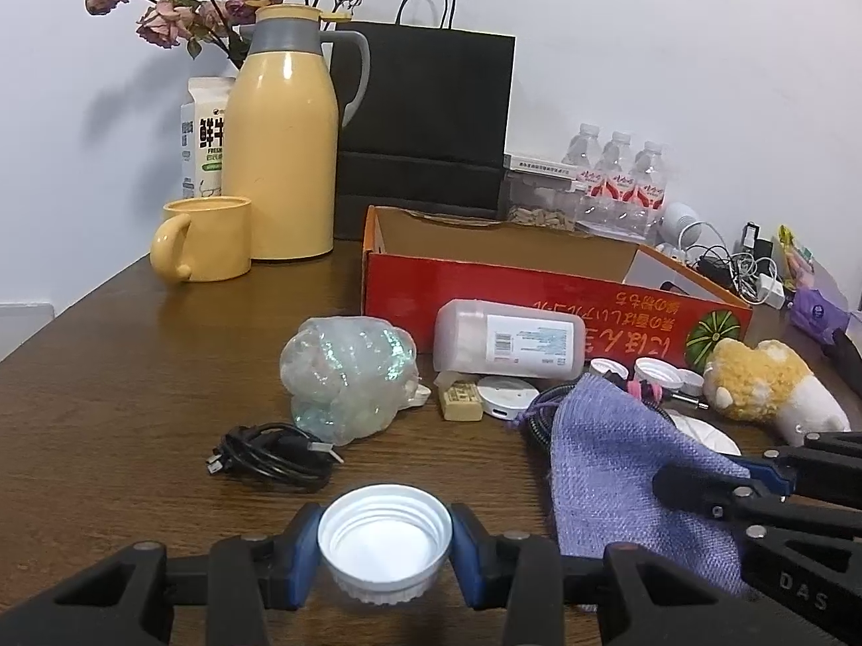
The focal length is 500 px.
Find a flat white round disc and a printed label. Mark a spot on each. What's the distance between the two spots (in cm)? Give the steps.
Flat white round disc: pixel (506, 396), depth: about 28.4 cm
Printed label: pixel (513, 345), depth: about 27.3 cm
Gap across the image: about 2.9 cm
Depth gap = 28.4 - 27.3 = 1.1 cm
Distance = sqrt(gap across the image^2 + depth gap^2) = sqrt(2.9^2 + 1.1^2) = 3.1 cm
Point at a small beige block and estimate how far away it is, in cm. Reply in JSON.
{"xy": [460, 403], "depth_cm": 27.2}
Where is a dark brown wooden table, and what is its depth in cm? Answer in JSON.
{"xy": [79, 415], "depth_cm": 25.0}
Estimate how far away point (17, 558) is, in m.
0.156
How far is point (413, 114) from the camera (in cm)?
60.4
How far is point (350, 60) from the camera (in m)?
0.569
